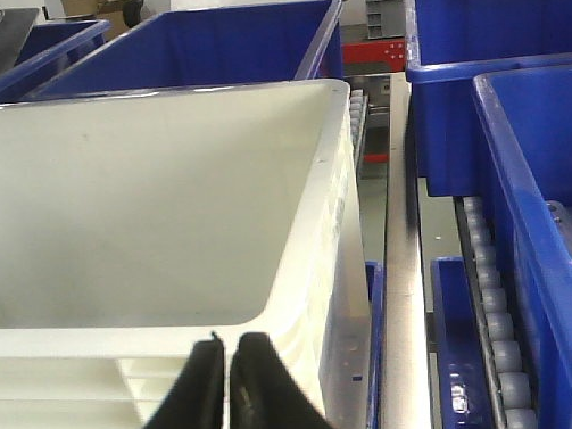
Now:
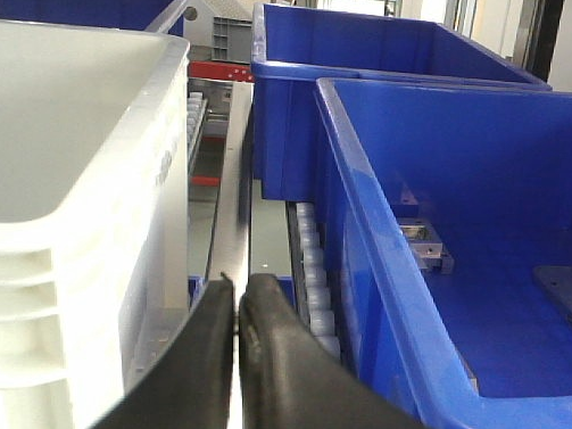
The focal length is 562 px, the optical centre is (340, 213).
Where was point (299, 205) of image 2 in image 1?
[466, 199]
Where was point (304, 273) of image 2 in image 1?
[477, 272]
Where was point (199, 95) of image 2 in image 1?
[360, 92]
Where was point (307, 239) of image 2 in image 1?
[477, 236]
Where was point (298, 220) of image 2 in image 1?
[466, 215]
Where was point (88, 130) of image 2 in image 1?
[272, 172]
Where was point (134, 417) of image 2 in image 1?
on the gripper
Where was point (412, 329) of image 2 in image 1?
out of view
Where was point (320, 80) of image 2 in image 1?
[476, 78]
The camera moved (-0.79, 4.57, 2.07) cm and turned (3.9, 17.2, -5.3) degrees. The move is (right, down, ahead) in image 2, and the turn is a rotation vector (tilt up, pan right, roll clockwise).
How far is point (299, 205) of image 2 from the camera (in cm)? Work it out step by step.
Match in image 1: (466, 199)
Lens distortion: small
Without the rotation = (466, 199) rotated by (-3.9, -17.2, 5.3) degrees = (294, 241)
Shift in y = 241 - 205 = 36 px
Pixels from centre = 241 - 213 = 28 px
Depth = (focal length * move down - pixels from centre * move ahead) / shift = (562 * 4.57 - 28 * 2.07) / 36 = (2568.34 - 57.96) / 36 = 2510.38 / 36 = 69.7 cm
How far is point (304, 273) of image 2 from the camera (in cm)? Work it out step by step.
Match in image 1: (477, 272)
Lens distortion: small
Without the rotation = (477, 272) rotated by (-3.9, -17.2, 5.3) degrees = (299, 314)
Shift in y = 314 - 273 = 41 px
Pixels from centre = 314 - 213 = 101 px
Depth = (focal length * move down - pixels from centre * move ahead) / shift = (562 * 4.57 - 101 * 2.07) / 41 = (2568.34 - 209.07) / 41 = 2359.27 / 41 = 57.5 cm
